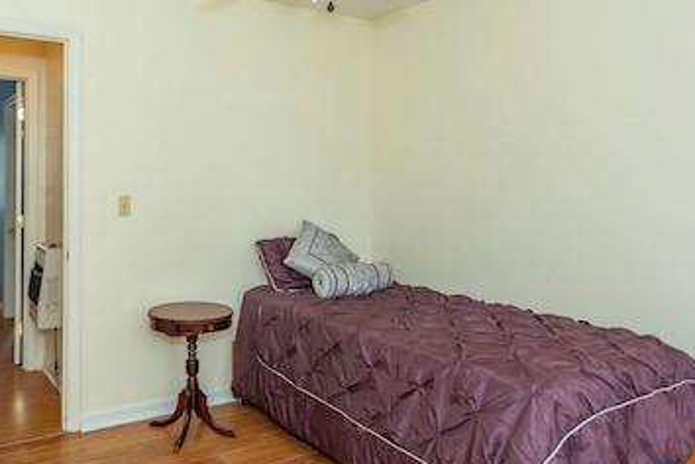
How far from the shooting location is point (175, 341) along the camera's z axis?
10.6 ft

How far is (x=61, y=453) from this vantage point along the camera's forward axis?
269 centimetres

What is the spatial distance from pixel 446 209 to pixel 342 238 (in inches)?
28.2

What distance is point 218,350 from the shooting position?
3405mm

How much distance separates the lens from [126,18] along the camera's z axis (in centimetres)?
292

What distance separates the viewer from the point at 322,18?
12.2ft

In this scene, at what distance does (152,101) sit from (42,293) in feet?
4.93

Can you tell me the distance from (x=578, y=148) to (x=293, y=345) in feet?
5.35

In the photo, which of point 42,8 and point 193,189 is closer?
point 42,8

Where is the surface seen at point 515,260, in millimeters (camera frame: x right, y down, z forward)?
(837, 138, 3255)

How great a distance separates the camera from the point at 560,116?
3.01m

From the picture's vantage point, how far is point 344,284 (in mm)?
3167

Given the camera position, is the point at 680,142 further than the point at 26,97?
No

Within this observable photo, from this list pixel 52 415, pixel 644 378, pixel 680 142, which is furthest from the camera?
pixel 52 415

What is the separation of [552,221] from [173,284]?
1.98 meters

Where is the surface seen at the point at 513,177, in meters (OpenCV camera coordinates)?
(0.83, -0.29, 3.24)

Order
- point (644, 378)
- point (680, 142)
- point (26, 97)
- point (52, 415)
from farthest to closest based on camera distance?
point (26, 97) > point (52, 415) > point (680, 142) > point (644, 378)

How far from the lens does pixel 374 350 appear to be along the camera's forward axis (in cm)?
247

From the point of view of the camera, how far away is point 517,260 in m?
3.25

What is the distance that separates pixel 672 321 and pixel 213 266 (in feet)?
7.17

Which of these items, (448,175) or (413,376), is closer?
(413,376)

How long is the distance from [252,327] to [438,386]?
1.35 metres

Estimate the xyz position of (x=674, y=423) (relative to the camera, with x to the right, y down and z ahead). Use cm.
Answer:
(104, 62, 219)
